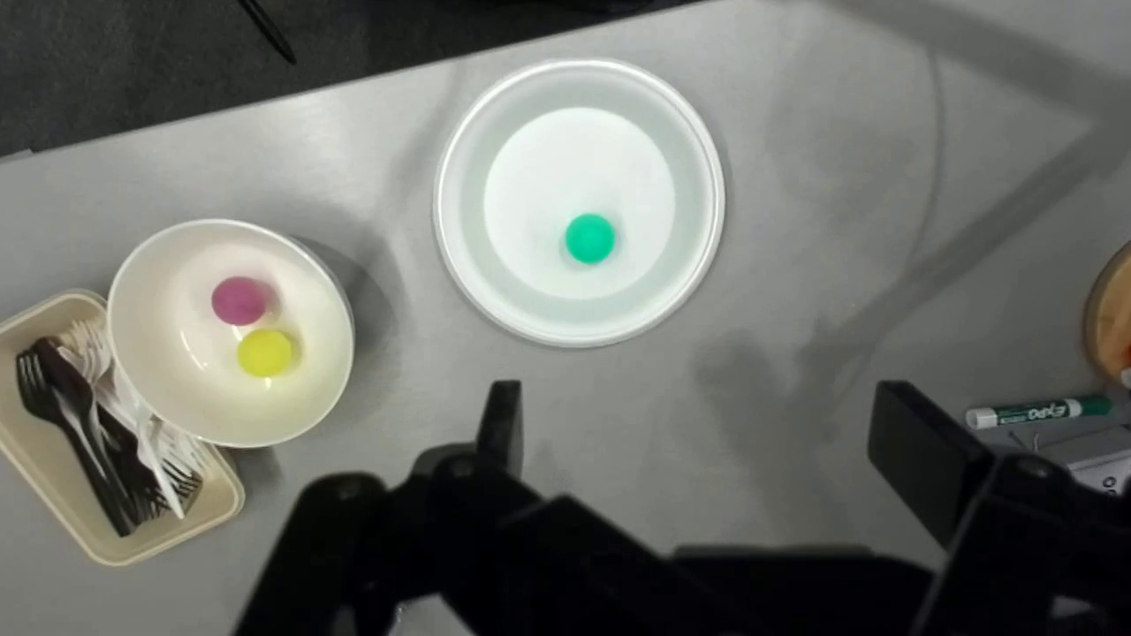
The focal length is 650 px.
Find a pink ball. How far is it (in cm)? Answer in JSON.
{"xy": [239, 299], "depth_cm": 50.1}
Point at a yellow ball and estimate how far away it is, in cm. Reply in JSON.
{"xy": [265, 353], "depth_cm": 51.7}
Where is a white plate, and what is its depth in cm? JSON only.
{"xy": [467, 283], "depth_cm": 51.8}
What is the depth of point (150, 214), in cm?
52.2
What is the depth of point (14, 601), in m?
0.619
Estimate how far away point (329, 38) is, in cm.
119.2
